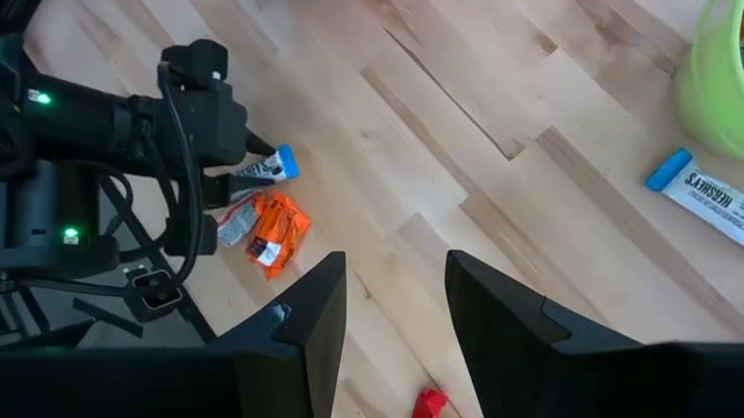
**Question:** In gripper-forward terms, how far away is the bar near <703, 192> from the tips in mm? Roughly is fine.
**Answer:** Approximately 153 millimetres.

**Question:** Which way to the bar near <703, 192> from the tool tip, left or right?
**Answer:** right

**Question:** Across and up/down, how far is the green cup near <715, 70> from where the TCP is pointing in mm? Roughly is fine.
**Answer:** 164 millimetres right and 54 millimetres up to line up with the green cup near <715, 70>.

**Question:** Guess how far the green cup near <715, 70> is from the lens. Answer in mm. Roughly is fine.
**Answer:** Close to 188 millimetres.

